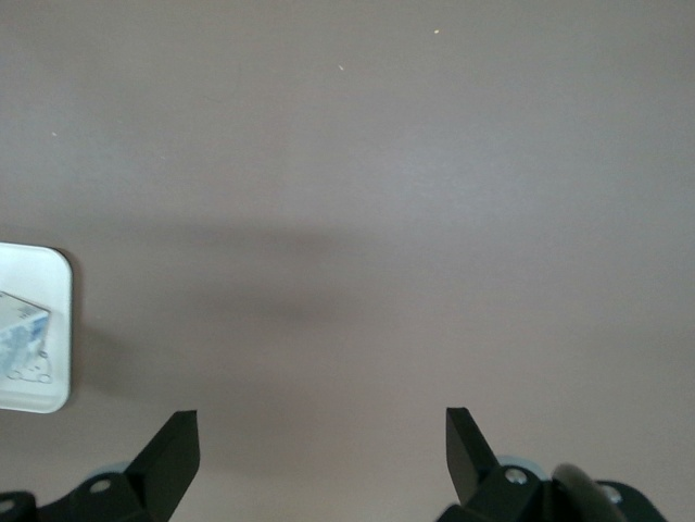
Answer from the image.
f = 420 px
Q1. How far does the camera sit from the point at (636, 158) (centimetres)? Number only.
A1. 48.2

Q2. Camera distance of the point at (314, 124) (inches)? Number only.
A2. 19.5

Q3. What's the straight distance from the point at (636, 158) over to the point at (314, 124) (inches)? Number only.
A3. 14.8

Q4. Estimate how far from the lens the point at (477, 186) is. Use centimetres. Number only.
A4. 49.6

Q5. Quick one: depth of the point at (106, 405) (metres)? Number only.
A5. 0.556

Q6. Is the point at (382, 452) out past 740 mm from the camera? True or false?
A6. false

